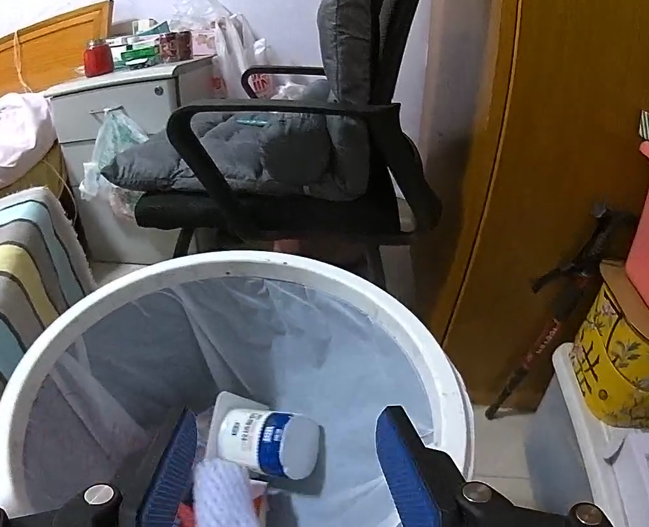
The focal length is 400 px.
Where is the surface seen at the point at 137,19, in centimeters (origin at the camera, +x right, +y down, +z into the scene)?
(-59.5, -86.3, 108.3)

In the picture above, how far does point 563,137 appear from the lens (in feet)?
1.48

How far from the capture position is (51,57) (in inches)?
41.77

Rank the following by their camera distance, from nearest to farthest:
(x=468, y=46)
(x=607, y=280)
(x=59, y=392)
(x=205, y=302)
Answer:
(x=59, y=392) → (x=205, y=302) → (x=607, y=280) → (x=468, y=46)

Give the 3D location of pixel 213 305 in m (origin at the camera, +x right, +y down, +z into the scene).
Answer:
(-0.077, 0.029, 0.273)

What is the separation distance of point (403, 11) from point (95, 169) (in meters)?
0.80

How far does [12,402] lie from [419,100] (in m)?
1.22

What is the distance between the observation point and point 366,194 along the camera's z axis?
1.961 ft

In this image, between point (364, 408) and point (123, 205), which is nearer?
point (364, 408)

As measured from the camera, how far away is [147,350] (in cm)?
26.0

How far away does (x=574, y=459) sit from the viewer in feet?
1.58

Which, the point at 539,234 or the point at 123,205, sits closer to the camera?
the point at 539,234

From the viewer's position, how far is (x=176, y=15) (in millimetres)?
991

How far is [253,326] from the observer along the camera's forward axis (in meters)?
0.28

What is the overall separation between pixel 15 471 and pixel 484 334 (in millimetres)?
674

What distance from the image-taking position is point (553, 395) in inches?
23.50

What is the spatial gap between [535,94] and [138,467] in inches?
21.35

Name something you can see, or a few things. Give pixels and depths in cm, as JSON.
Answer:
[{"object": "blue label", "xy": [266, 439], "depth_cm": 23.8}, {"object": "white bin", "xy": [227, 266], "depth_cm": 26.6}]
